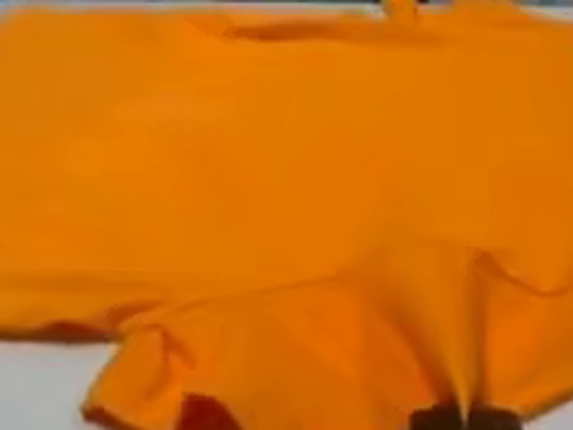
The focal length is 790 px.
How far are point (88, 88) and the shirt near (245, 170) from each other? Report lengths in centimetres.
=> 16.1 cm.
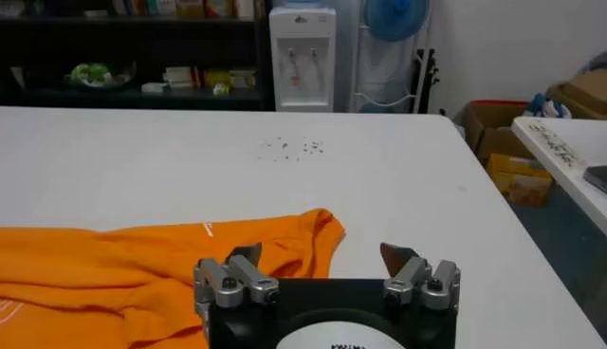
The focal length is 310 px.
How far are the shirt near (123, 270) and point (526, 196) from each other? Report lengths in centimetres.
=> 178.5 cm.
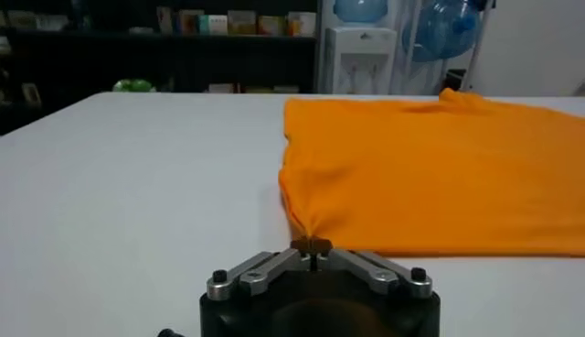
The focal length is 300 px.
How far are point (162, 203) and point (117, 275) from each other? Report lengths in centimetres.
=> 9.0 cm.
